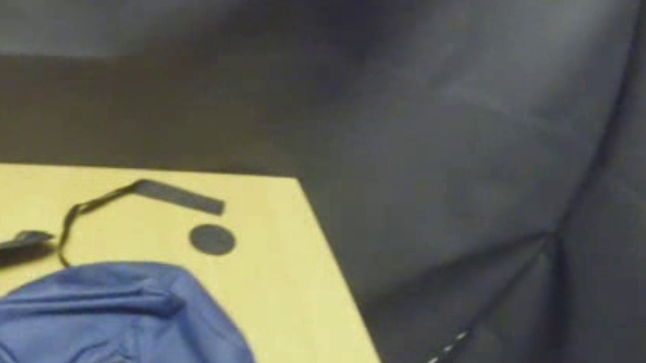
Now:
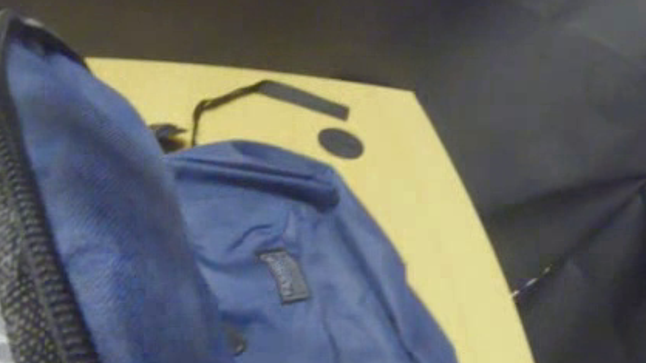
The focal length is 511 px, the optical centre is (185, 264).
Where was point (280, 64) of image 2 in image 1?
[159, 161]
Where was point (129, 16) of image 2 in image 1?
[6, 122]
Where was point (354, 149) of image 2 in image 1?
[226, 244]
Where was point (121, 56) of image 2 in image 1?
[2, 161]
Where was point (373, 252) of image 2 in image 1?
[220, 351]
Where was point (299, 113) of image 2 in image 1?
[173, 211]
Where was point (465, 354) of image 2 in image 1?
out of view
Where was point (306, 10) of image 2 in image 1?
[175, 105]
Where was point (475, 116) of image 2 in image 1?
[360, 196]
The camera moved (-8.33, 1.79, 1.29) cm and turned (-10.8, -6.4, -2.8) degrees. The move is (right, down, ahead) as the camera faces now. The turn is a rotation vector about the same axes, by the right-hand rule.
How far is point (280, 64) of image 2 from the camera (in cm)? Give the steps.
In image 1: (159, 161)
Lens distortion: too large to triangulate
Estimated depth ≈ 63.3 cm
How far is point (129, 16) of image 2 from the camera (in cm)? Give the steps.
In image 1: (6, 122)
Lens distortion: too large to triangulate
Estimated depth ≈ 57.8 cm
